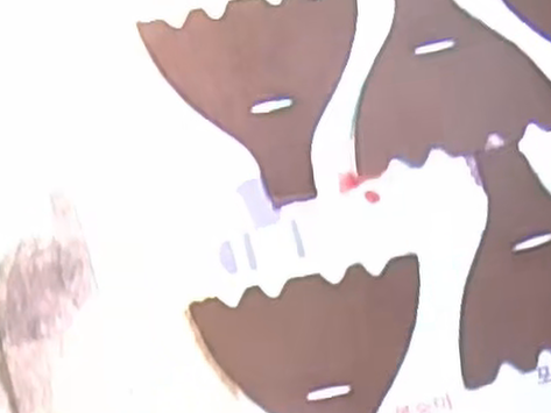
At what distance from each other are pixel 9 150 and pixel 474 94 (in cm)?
29.9

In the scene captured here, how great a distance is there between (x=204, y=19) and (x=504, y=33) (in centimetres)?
19.7

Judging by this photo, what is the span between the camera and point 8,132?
56.7cm

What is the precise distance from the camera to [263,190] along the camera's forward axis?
1.854 ft

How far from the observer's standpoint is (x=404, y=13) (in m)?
0.586

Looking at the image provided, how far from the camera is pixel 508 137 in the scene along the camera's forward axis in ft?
1.866

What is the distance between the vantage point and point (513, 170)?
1.858 ft

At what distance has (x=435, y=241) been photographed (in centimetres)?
55.4

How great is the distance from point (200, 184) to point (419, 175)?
0.140m

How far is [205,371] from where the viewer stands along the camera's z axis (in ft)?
1.792

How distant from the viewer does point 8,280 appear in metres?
0.562

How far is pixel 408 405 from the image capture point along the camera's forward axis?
1.751ft

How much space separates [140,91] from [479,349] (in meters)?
0.271

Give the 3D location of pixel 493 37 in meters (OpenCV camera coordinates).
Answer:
(0.143, -0.110, 0.584)

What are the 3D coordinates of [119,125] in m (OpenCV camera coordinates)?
(-0.100, -0.052, 0.573)

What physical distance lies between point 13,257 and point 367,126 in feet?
0.791

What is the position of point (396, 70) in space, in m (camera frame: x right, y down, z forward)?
(0.079, -0.088, 0.578)

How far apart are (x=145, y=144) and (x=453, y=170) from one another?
0.199 meters
